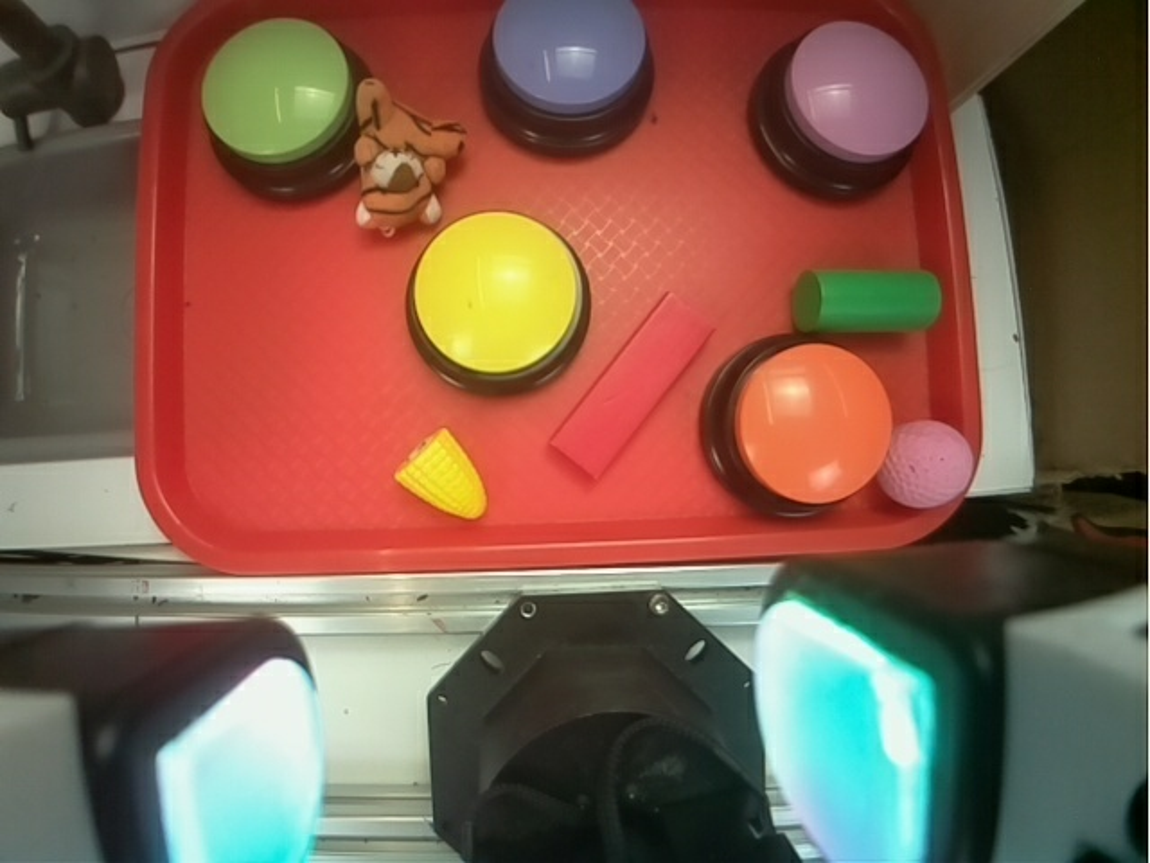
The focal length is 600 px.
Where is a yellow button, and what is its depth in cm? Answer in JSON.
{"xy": [500, 293], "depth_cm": 25.4}
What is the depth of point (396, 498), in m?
0.286
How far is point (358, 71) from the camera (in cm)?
26.6
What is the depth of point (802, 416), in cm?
26.0
